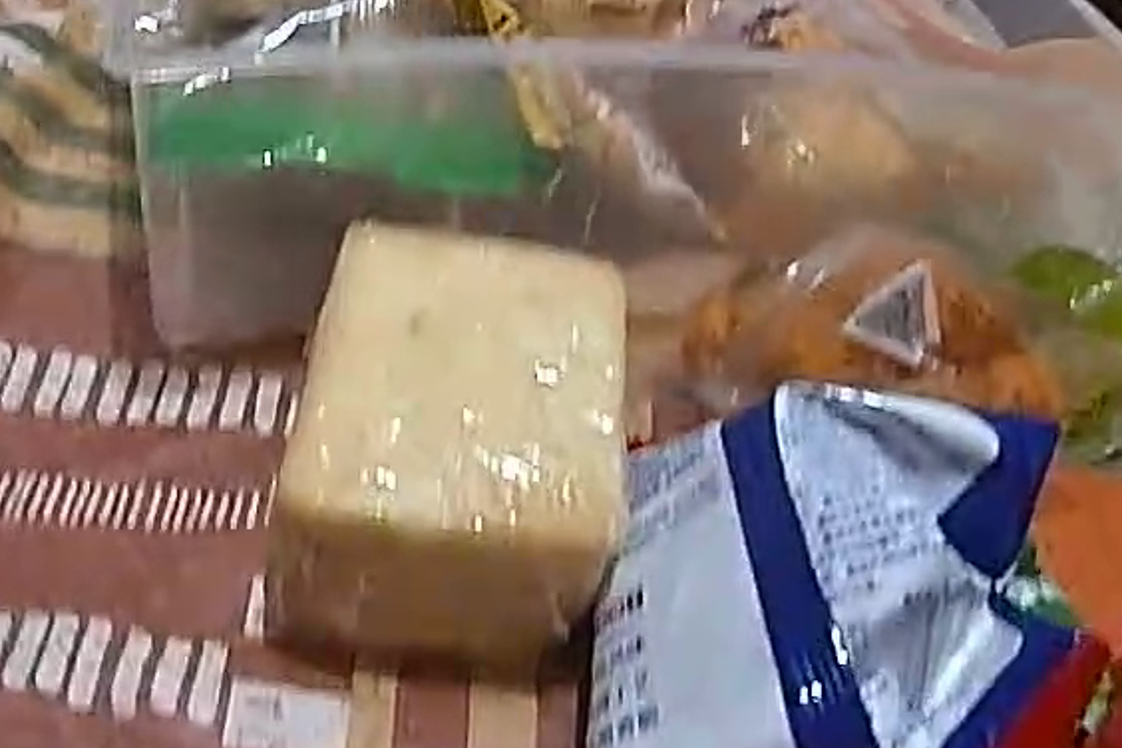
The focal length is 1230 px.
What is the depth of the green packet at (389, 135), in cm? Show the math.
Actual span: about 7.5 cm
Opposite edges: (146, 134), (532, 137)
Span in the image = sqrt((532 - 146)^2 + (137 - 134)^2) = 386 px
Depth = focal length * actual span / span in the image = 1230 * 7.5 / 386 = 23.9 cm
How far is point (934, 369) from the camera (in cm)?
22.6
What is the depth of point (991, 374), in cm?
23.2
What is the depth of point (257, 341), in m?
0.264
